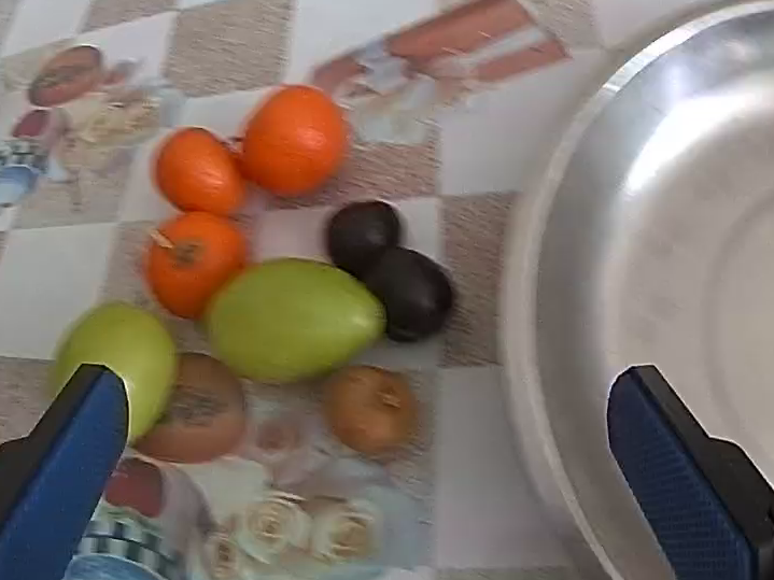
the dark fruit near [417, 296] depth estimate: 184 mm.
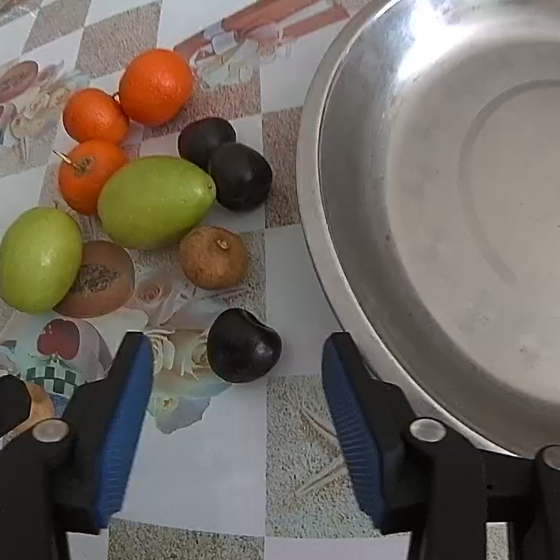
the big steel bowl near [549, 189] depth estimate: 152 mm.
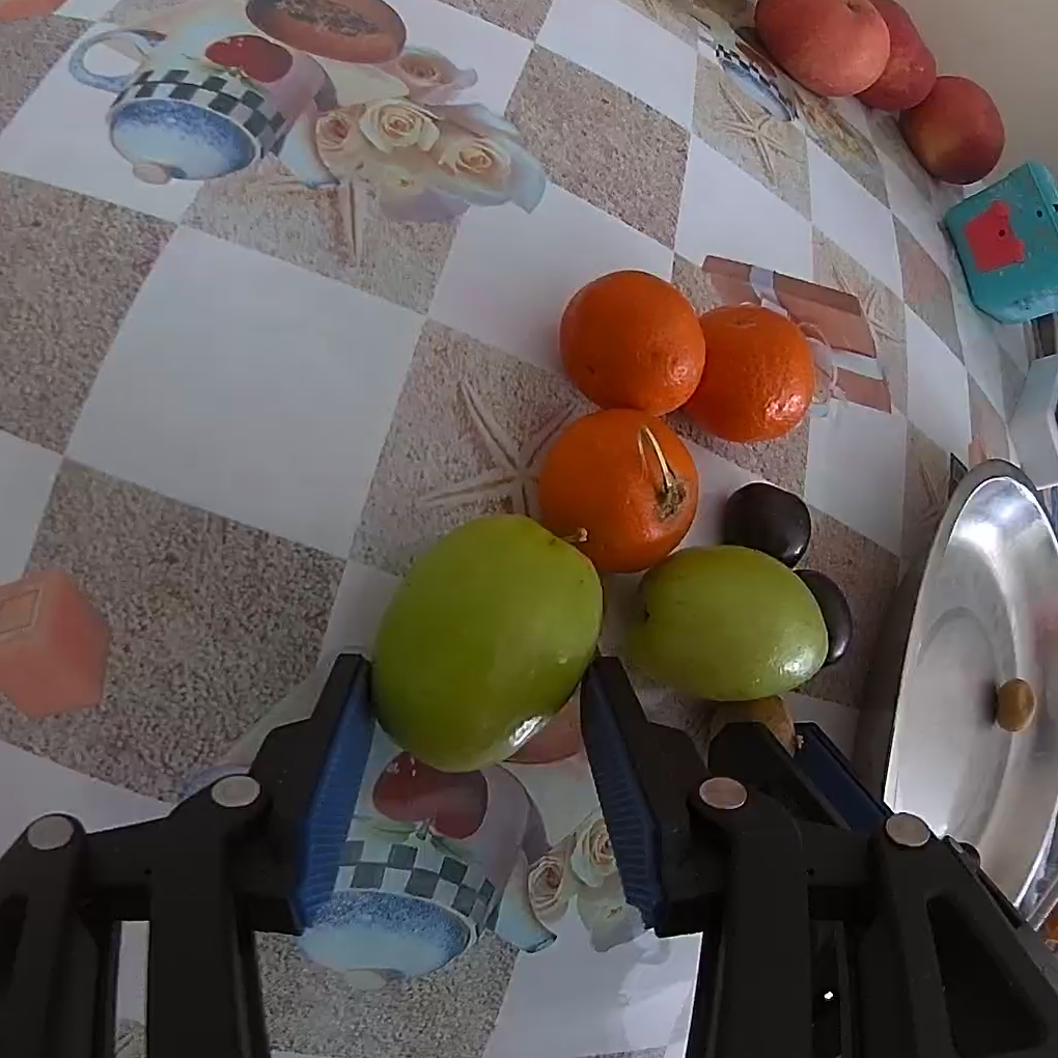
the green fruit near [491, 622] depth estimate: 105 mm.
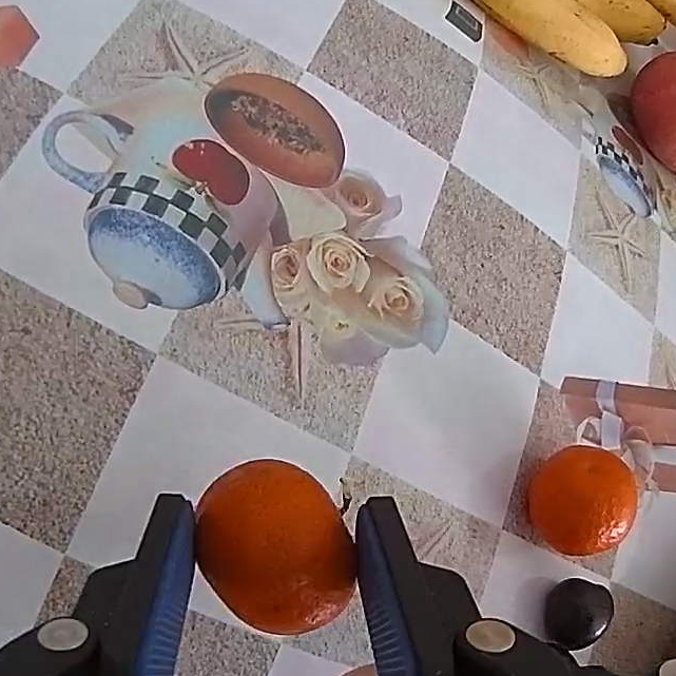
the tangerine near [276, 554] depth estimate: 111 mm.
